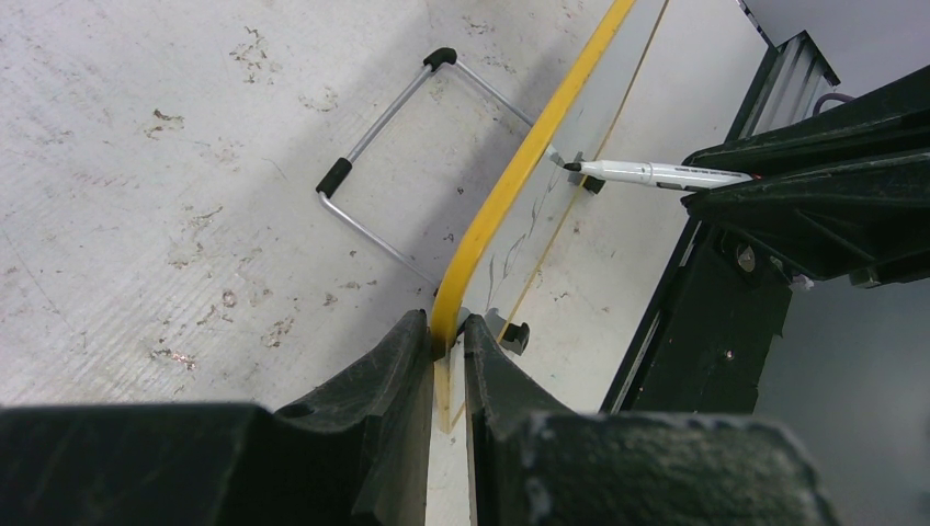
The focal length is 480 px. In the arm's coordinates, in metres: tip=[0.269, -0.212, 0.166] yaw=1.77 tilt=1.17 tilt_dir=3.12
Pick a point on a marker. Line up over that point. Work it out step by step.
Marker: pixel (648, 171)
Going straight down, the gripper lands at: (333, 348)
Gap right in the image ≈ 0.085 m
Gap up in the image ≈ 0.068 m
Image right, in the arm's axes = (cos(yaw), sin(yaw)) = (cos(1.77), sin(1.77)) = (-0.198, 0.980)
Image up, in the arm's axes = (-sin(yaw), cos(yaw)) = (-0.980, -0.198)
Move = gap right * image right + gap up * image up = 0.085 * (-0.198, 0.980) + 0.068 * (-0.980, -0.198) = (-0.083, 0.070) m
Goal = tip + move = (0.269, -0.212) + (-0.083, 0.070) = (0.186, -0.142) m
Distance to move = sqrt((-0.083)^2 + 0.070^2) = 0.109 m
Lined up already (within 0.02 m)? 0.109 >= 0.02, so no
